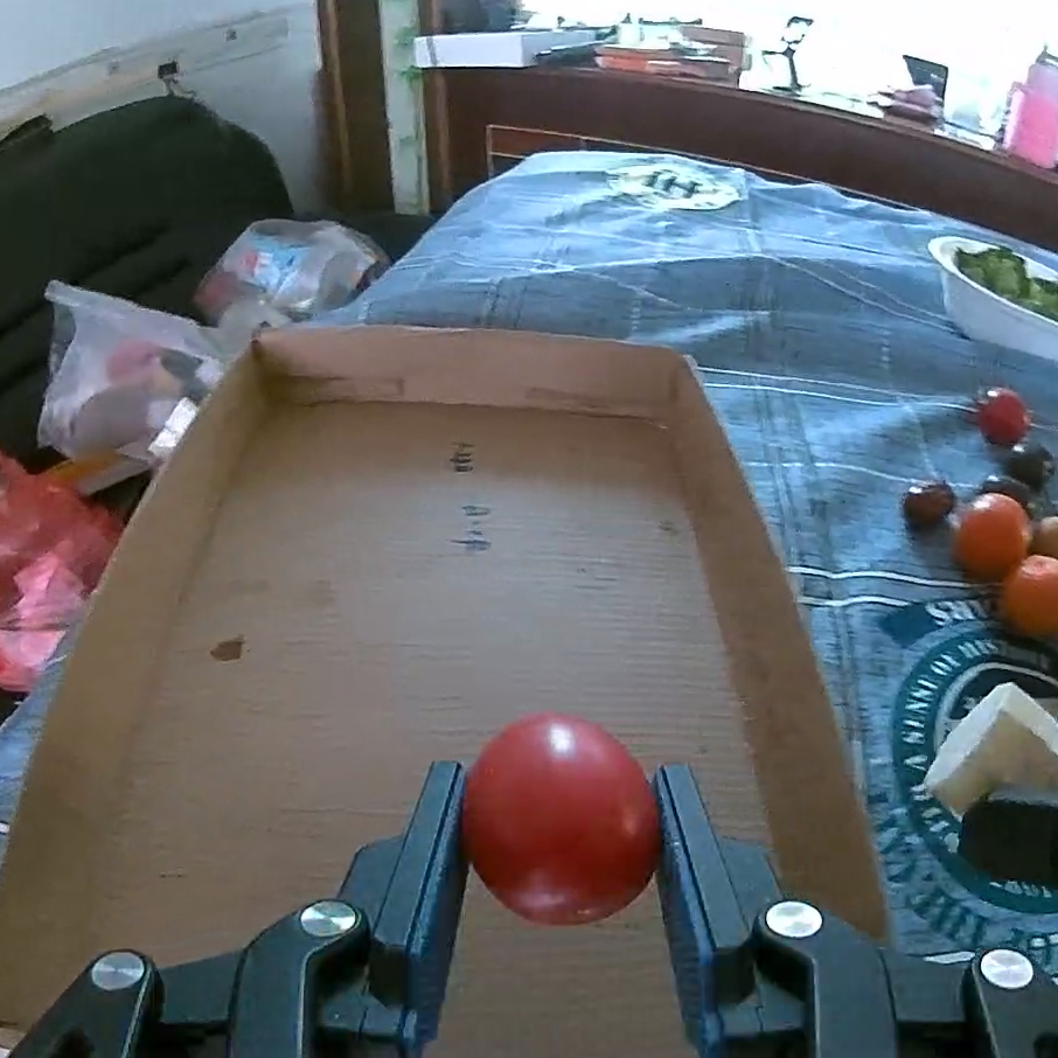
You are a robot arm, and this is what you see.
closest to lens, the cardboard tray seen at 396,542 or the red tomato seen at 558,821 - the red tomato
